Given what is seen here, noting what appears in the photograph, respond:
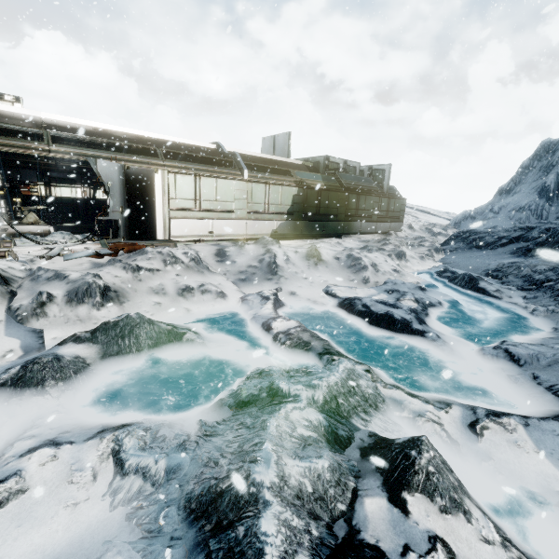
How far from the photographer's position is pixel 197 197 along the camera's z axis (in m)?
12.4

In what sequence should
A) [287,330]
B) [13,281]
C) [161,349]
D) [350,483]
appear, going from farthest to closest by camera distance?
[13,281], [287,330], [161,349], [350,483]

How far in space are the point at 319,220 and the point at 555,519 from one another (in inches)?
604

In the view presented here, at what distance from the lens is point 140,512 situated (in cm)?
274

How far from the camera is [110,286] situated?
705 centimetres

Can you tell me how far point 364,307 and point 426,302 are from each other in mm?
2456

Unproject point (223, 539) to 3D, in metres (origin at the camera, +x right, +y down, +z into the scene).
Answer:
(-0.43, 1.98, 2.33)

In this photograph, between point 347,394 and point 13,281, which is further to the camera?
point 13,281

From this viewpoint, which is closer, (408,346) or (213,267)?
(408,346)

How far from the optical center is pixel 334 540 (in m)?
2.39

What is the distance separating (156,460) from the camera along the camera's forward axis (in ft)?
10.4

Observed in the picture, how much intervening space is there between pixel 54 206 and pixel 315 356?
57.5 ft

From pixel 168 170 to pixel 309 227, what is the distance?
8.16m

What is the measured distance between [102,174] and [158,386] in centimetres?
788

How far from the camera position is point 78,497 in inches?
112

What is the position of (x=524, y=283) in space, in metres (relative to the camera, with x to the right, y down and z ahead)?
(9.57, 0.15, 11.49)

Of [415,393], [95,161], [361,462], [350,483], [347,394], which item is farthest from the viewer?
[95,161]

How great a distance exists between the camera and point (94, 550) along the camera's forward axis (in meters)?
2.46

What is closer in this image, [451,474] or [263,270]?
[451,474]

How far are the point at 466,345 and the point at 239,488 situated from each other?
6091 mm

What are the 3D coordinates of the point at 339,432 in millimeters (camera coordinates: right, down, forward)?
(705, 1782, 3512)

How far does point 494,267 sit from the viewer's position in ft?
46.1

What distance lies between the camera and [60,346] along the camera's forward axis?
5367mm
